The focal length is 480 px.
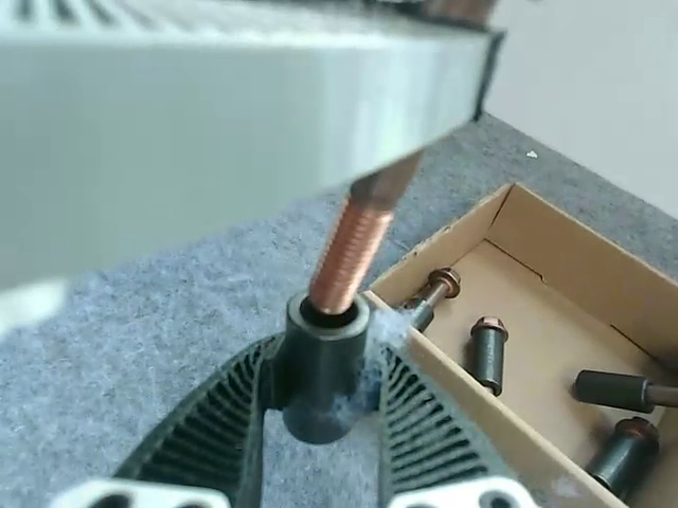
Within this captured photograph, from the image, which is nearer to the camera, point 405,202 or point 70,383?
point 70,383

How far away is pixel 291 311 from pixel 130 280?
0.189 meters

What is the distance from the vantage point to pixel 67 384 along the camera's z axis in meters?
0.217

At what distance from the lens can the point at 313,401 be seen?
0.112 meters

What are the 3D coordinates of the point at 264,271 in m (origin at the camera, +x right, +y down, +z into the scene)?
(-0.052, 0.010, 0.287)

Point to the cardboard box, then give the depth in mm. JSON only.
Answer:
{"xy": [551, 238], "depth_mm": 306}

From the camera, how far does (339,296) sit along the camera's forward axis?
102 millimetres

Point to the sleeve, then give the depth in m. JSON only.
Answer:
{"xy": [321, 370], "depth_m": 0.107}

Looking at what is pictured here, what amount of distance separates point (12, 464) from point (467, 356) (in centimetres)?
21.7

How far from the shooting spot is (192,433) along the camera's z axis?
87 millimetres

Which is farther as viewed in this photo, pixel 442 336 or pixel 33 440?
pixel 442 336

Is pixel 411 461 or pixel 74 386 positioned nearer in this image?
pixel 411 461

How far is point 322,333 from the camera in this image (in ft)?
0.337

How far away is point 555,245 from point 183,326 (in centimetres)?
22.9

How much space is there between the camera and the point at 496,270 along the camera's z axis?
32.2cm

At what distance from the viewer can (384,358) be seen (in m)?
0.114

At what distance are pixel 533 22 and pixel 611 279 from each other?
249 mm

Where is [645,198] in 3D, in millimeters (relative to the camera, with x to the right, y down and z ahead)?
(257, -49, 419)

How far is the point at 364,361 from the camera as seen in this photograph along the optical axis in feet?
0.371
